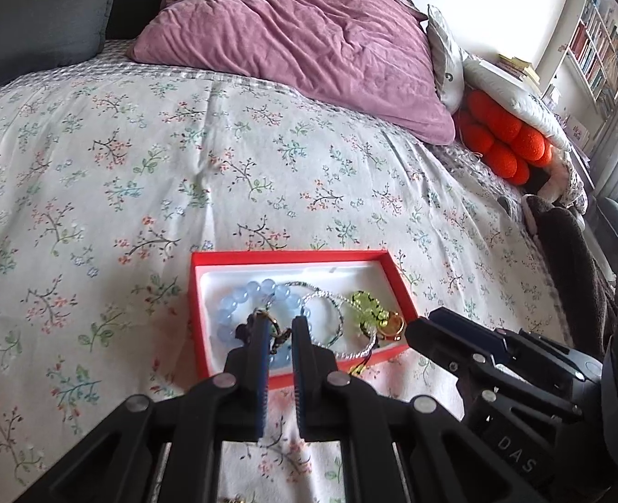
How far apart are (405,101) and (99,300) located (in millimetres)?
707

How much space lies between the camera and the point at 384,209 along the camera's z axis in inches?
15.24

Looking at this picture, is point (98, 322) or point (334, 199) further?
point (334, 199)

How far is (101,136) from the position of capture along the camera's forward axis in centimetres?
24.9

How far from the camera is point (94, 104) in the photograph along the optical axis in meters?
0.261

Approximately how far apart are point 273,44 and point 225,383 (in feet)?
1.938

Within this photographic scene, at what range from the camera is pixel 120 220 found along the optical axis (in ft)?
0.713

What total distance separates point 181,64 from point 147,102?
20.8 centimetres

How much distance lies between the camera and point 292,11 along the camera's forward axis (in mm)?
452

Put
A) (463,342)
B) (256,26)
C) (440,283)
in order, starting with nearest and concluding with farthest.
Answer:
(463,342) → (440,283) → (256,26)

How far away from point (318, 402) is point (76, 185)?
30.5 cm

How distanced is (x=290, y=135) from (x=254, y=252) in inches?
8.85

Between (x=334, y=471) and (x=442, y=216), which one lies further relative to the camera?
(x=442, y=216)

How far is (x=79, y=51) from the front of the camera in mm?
341

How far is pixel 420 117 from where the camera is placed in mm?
619

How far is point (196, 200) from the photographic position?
268mm

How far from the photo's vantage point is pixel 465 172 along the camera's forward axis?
598 millimetres

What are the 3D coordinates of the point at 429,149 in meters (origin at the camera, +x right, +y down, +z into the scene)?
(0.335, -0.275, 0.686)

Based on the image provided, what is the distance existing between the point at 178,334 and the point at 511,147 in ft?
3.314

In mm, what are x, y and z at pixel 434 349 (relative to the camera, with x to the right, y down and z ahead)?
(65, 49, 128)

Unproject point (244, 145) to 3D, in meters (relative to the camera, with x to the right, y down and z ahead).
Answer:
(-0.076, -0.129, 0.322)

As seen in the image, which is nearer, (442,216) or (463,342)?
(463,342)

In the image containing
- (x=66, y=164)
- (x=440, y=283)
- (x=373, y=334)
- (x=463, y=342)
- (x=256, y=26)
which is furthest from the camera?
(x=256, y=26)
